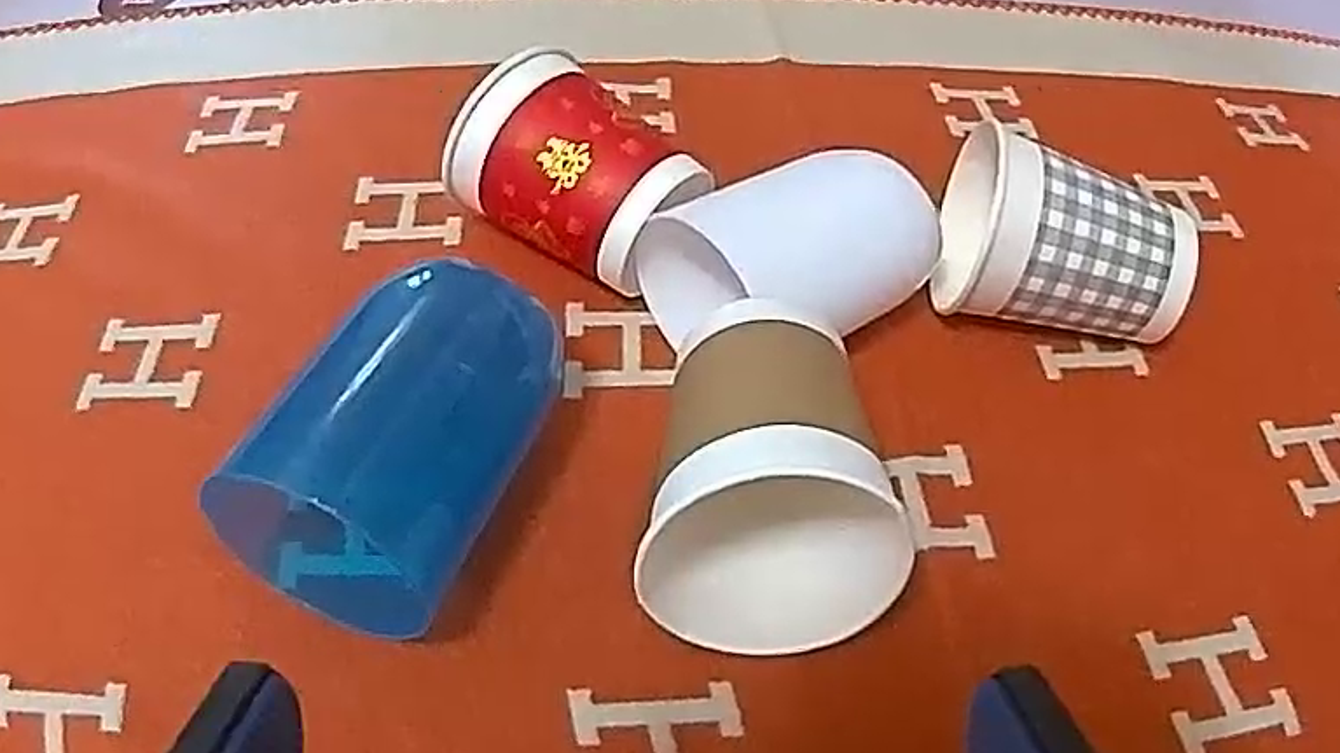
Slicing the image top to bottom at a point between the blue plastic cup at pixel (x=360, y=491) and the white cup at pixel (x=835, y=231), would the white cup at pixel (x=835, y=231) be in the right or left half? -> Right
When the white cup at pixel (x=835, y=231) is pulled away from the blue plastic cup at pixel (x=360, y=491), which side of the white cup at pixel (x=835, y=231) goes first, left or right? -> Right
